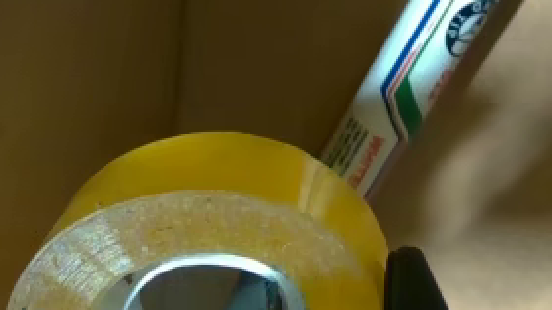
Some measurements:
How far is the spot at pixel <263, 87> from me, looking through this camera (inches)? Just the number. 6.0
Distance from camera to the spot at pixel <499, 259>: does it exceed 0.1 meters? yep
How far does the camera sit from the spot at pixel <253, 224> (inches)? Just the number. 3.3
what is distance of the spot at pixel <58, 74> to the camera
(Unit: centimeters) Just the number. 11.6
